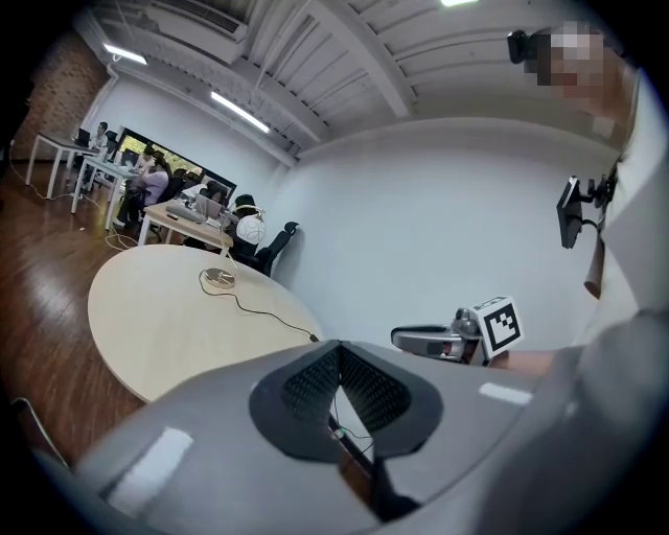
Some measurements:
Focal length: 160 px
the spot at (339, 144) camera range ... 80.8in
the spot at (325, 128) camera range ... 86.8in
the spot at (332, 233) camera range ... 60.1in
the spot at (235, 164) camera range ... 115.6in
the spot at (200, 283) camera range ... 21.3in
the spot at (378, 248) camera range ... 45.0in
